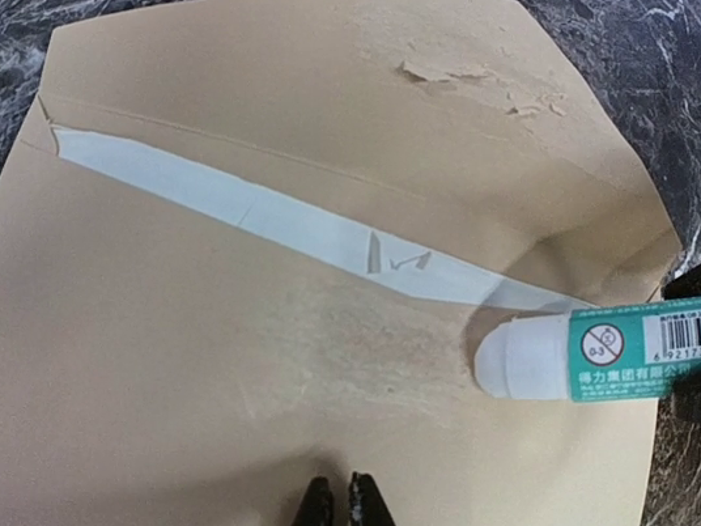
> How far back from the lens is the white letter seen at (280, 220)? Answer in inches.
4.2 in.
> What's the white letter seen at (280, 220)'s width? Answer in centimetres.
1.2 cm.
